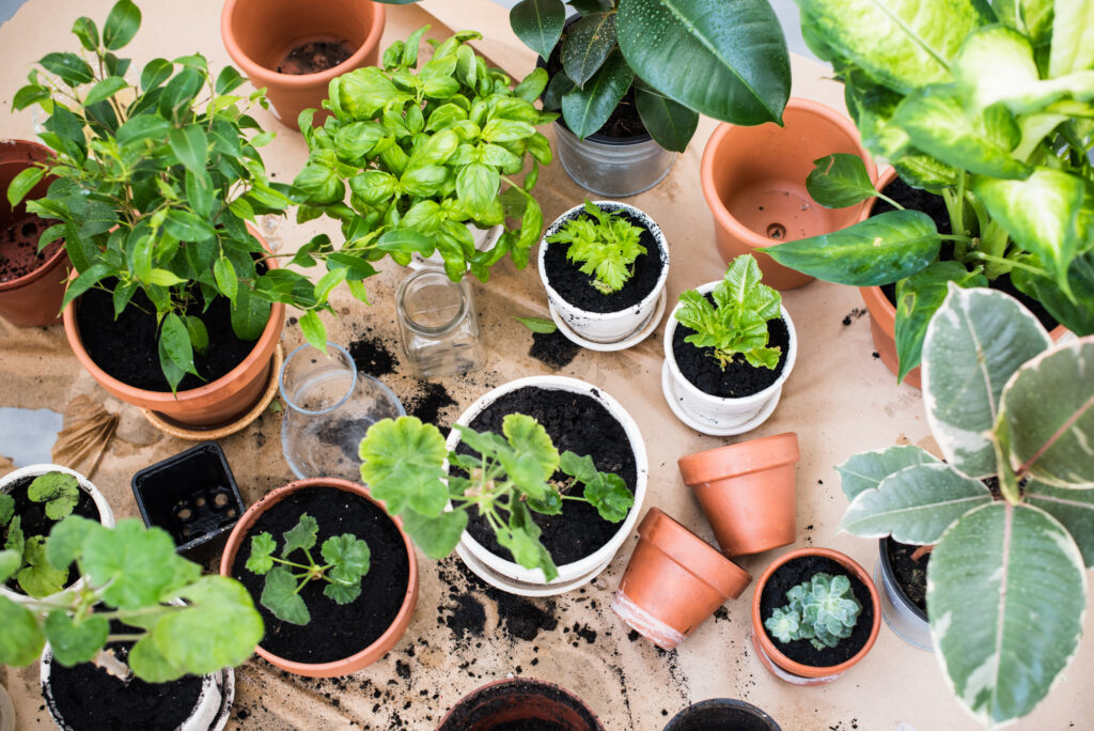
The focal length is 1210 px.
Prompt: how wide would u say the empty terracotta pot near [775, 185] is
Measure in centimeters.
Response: Roughly 14.2 centimeters.

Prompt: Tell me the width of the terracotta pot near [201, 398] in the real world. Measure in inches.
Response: Roughly 5.6 inches.

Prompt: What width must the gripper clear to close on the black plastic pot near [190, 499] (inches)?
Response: Roughly 2.9 inches.

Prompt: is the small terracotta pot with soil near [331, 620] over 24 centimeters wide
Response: No.

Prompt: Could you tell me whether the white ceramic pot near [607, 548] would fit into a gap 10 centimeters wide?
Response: No.

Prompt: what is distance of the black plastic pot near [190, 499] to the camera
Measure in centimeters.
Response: Roughly 89.9 centimeters.

